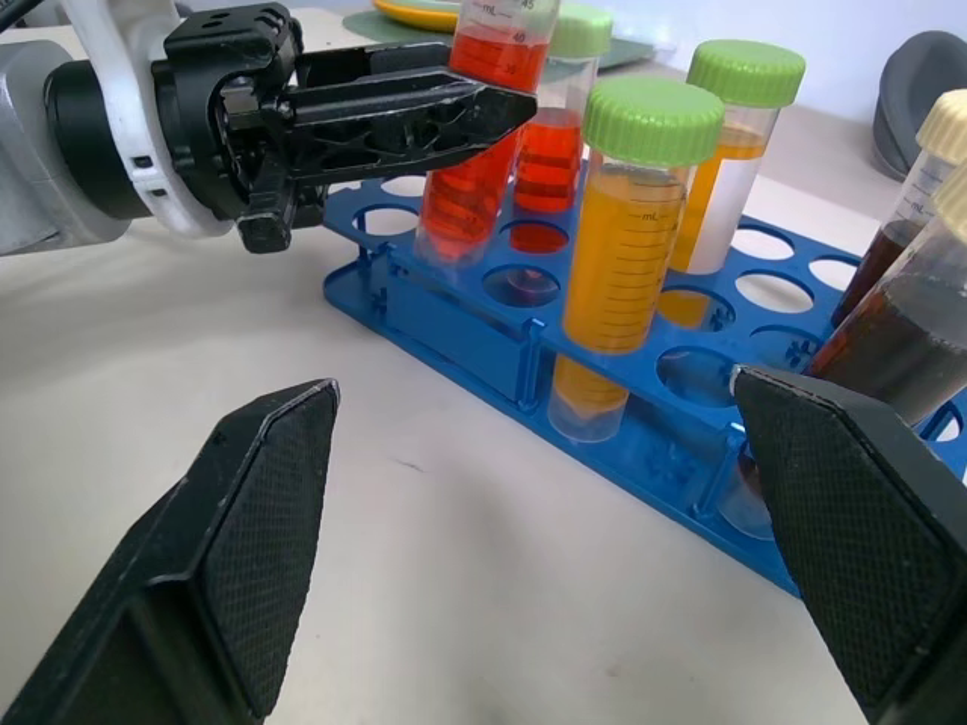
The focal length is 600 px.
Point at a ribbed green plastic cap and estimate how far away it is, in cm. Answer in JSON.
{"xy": [750, 74], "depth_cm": 18.9}
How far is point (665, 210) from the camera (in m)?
0.163
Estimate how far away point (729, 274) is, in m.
0.236
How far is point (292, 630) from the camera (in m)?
0.079
